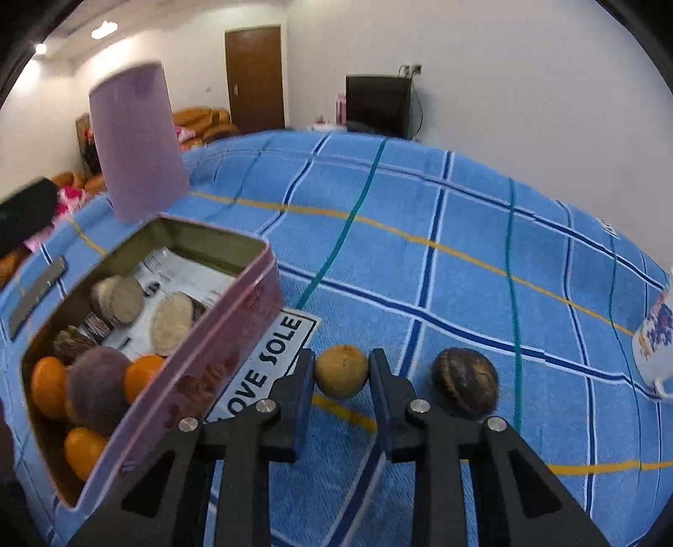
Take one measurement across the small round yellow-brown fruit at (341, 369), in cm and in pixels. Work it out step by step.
Actual span ≈ 2.4 cm
Endpoints: (341, 344), (341, 398)
Apparent span = 398 - 344 = 54 px
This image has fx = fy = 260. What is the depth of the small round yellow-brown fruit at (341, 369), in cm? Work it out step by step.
Depth = focal length · actual span / apparent span = 260 · 2.4 / 54 = 11.6 cm
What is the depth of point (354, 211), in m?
0.239
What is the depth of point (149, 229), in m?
0.186
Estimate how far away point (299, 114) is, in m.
3.050
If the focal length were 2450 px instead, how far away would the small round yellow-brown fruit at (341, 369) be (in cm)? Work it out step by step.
Depth = focal length · actual span / apparent span = 2450 · 2.4 / 54 = 108.9 cm
